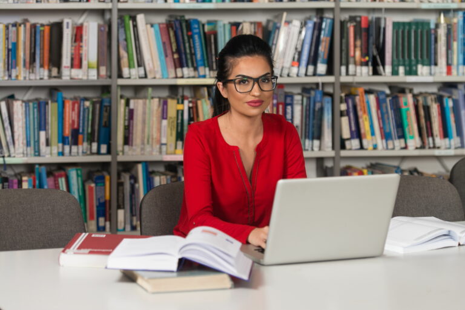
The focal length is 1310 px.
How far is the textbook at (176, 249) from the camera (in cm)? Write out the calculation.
Edges: (112, 250), (253, 261)
Physical size ~ 34.6 cm
Size in the image = sqrt((253 - 112)**2 + (261 - 250)**2) = 141 px
Distance = focal length * physical size / size in the image = 1310 * 34.6 / 141 = 321.5 cm
